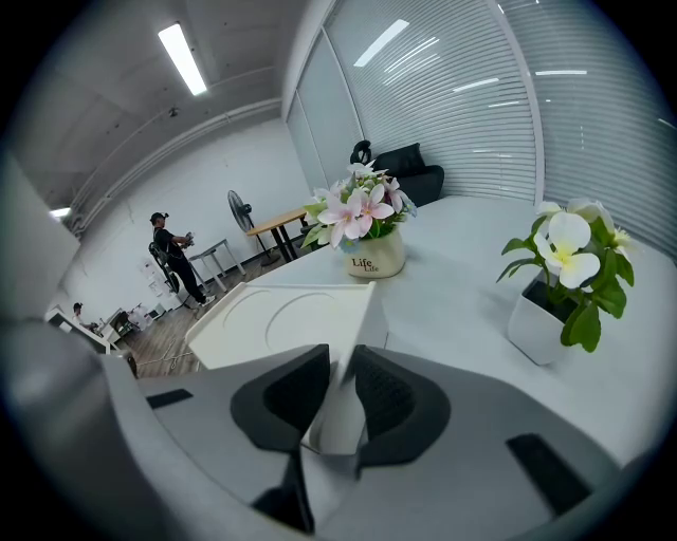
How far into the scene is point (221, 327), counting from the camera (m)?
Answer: It's 0.178 m away.
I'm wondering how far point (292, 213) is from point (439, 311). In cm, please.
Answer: I get 190.6 cm.
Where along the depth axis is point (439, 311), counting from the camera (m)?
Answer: Close to 0.189 m.
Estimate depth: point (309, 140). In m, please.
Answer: Point (309, 140) sits about 1.876 m away.
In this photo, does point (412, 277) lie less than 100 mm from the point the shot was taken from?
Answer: No
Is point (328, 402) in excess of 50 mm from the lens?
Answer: Yes
